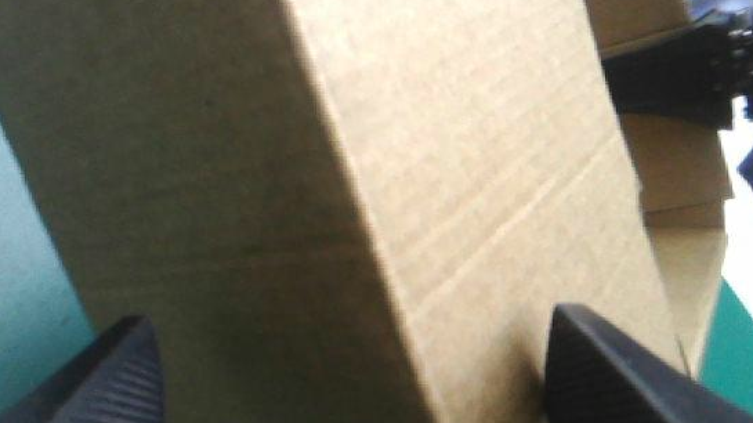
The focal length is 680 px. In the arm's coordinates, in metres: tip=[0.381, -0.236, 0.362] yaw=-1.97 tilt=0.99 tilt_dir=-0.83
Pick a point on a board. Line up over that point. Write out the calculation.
Board: pixel (325, 159)
Going straight down, the gripper lands at: (354, 359)
Error right in the picture ≈ -0.024 m
Error up in the picture ≈ 0.017 m
Picture right, in the arm's axes = (cos(yaw), sin(yaw)) = (cos(-1.97), sin(-1.97)) = (-0.389, -0.921)
Picture up, in the arm's axes = (-sin(yaw), cos(yaw)) = (0.921, -0.389)
Move = error right × picture right + error up × picture up = -0.024 × (-0.389, -0.921) + 0.017 × (0.921, -0.389) = (0.025, 0.015) m
New position = tip + move = (0.381, -0.236) + (0.025, 0.015) = (0.406, -0.221) m
Distance to move = √(0.025² + 0.015²) = 0.029 m
Lined up before the move (within 0.02 m)? 0.029 ≥ 0.02, so no
